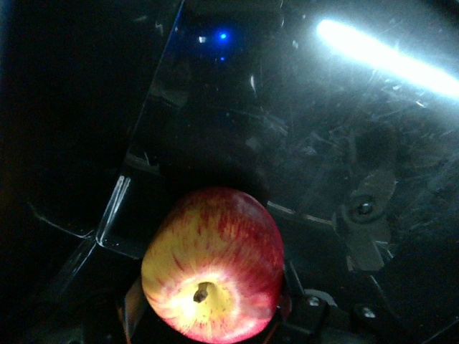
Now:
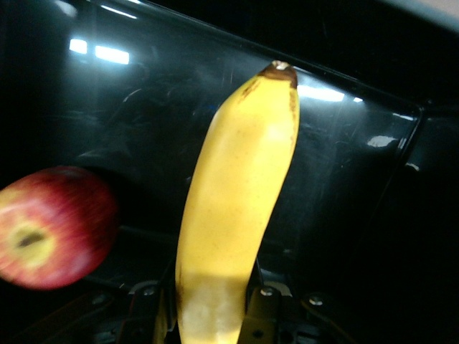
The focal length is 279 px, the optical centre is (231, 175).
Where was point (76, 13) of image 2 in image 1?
out of view
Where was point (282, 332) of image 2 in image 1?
on the gripper
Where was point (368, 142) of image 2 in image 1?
out of view
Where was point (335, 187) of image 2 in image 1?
out of view
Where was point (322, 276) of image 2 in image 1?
[437, 314]
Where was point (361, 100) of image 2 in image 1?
out of view
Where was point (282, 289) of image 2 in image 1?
on the gripper
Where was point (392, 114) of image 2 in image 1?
out of view
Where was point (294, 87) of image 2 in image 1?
out of view
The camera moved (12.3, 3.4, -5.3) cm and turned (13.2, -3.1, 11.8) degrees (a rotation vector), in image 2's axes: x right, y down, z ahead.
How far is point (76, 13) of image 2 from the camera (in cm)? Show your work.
Same point in image 1: out of view, so can't triangulate
Estimated depth ≈ 17.8 cm
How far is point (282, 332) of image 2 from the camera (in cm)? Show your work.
Same point in image 1: it moves with the camera, so can't triangulate
Estimated depth ≈ 10.0 cm
